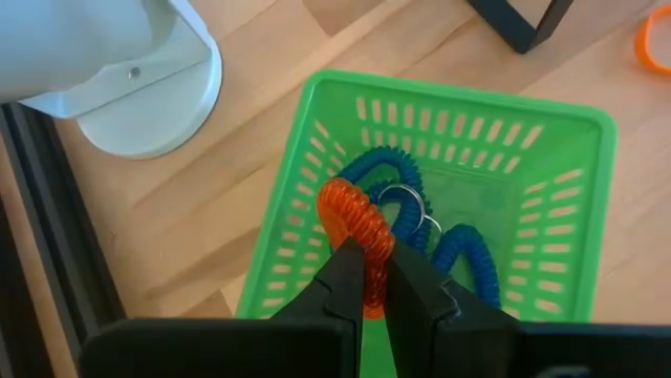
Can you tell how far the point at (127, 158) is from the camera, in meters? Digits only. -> 0.214
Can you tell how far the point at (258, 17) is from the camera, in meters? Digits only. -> 0.220
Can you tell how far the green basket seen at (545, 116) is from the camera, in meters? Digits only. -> 0.120
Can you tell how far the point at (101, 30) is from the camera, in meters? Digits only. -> 0.142
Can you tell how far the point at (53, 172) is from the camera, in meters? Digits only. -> 0.210
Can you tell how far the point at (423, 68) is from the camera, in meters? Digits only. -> 0.192
